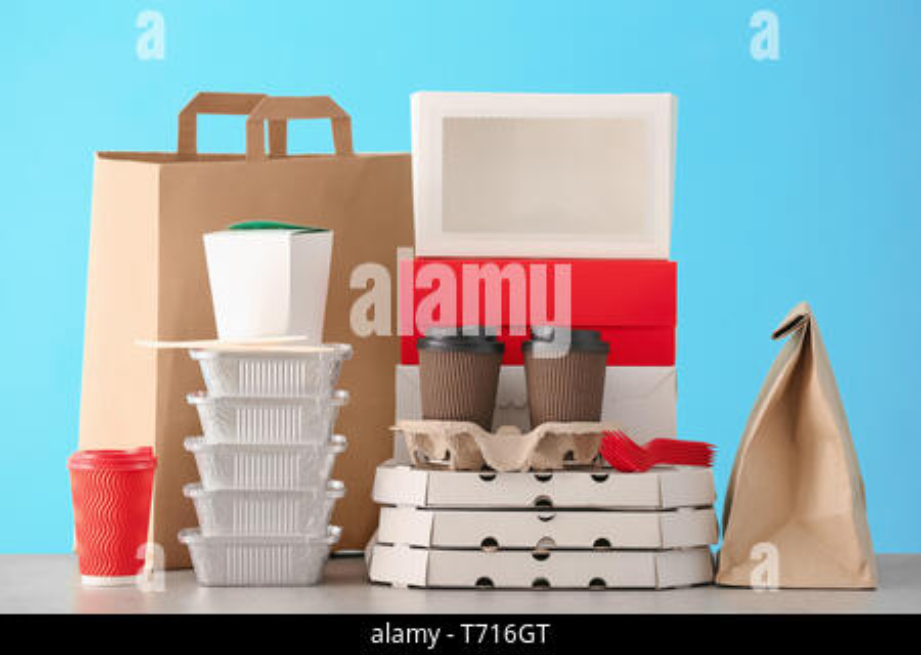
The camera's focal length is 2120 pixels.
Test: the red plastic fork at (653, 453) width greater than 0.05 m? Return a boolean.
Answer:
False
To grasp the red paper cup at (111, 512), what opening width is needed? Reply in plain English.
Answer:
It measures about 0.07 m.
What is the longest dimension of the red paper cup at (111, 512)? Reply in plain English.
Answer:
0.12 m.
What distance separates the red paper cup at (111, 512) from the camera? Reply in plain English.
Answer:
The camera is 1.92 m from the red paper cup at (111, 512).
How long is the white pizza box at (545, 490) from one end to the other? Reply in plain English.
Answer:
About 0.31 m.
What's the depth of the white lunch box lid at (543, 175) in this frame? Reply in plain English.
Answer:
I'd say 2.14 m.
Give me the longest visible dimension of the white lunch box lid at (543, 175). Reply in plain English.
Answer:
It measures roughly 0.26 m.
